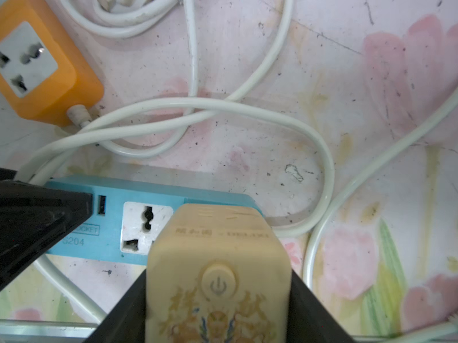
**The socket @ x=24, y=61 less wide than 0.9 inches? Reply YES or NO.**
NO

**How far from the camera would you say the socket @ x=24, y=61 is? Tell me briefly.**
5.0 inches or so.

